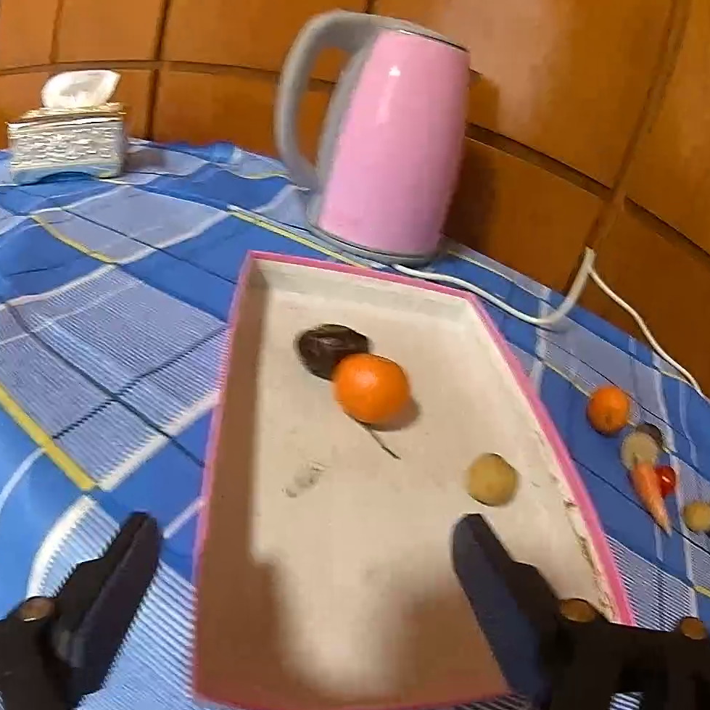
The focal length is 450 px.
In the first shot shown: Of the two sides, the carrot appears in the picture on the right.
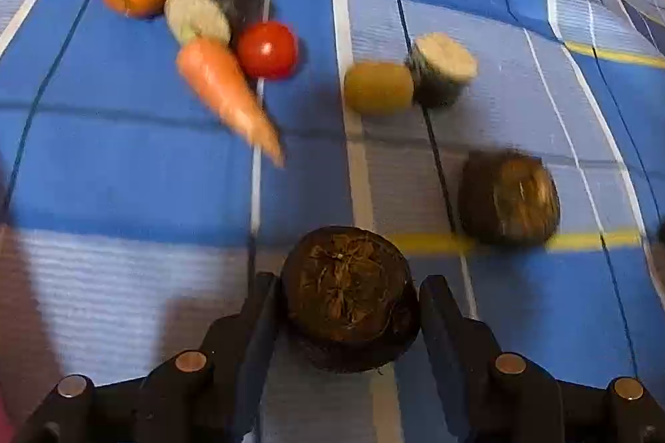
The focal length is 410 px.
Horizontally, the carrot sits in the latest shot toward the left.
